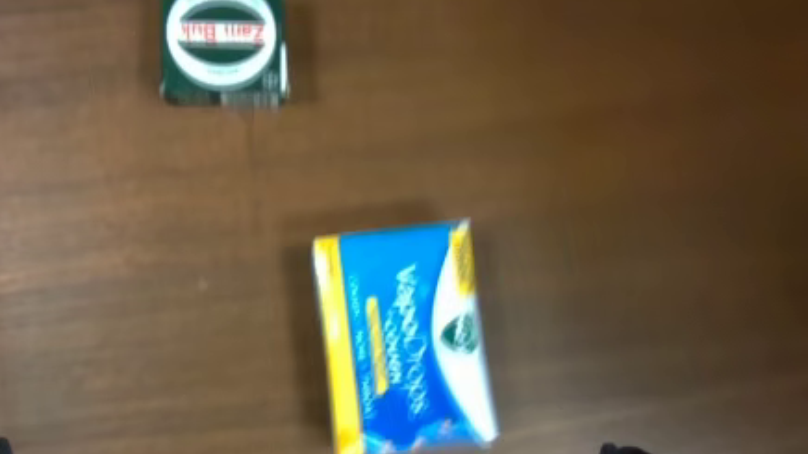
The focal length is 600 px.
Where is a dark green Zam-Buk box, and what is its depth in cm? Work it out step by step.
Pixel: (225, 67)
Endpoints: (162, 42), (284, 42)
Size in pixels = 284 - 162 = 122 px
Actual size ≈ 6.3 cm
Depth = focal length · actual size / size in pixels = 600 · 6.3 / 122 = 31.0 cm
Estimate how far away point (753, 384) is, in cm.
34.3
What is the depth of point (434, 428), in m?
0.299
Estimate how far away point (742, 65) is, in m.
0.356
